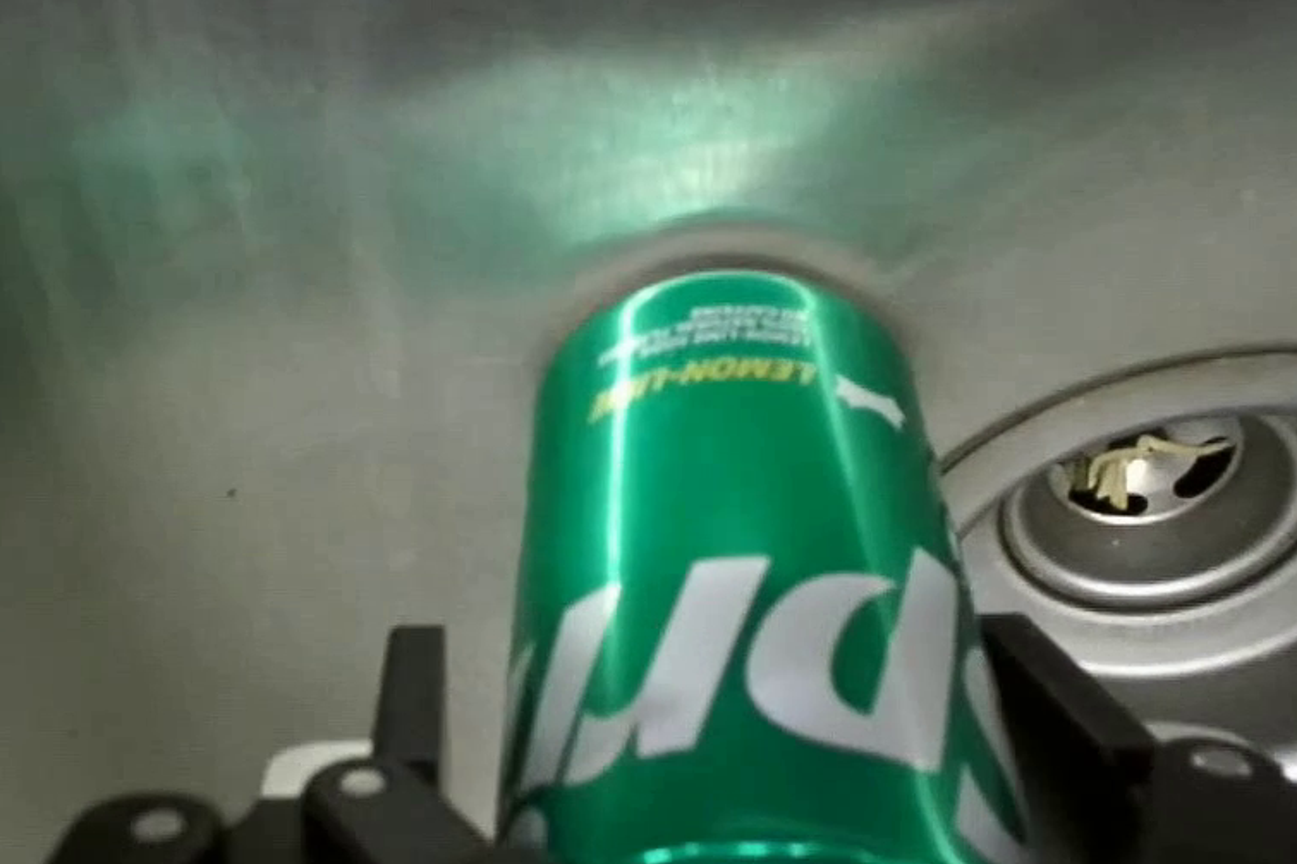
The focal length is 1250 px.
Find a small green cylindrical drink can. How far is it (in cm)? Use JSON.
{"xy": [760, 768], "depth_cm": 12.2}
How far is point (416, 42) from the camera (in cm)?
15.8
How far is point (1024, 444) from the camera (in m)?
0.194
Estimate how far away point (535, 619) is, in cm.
15.3
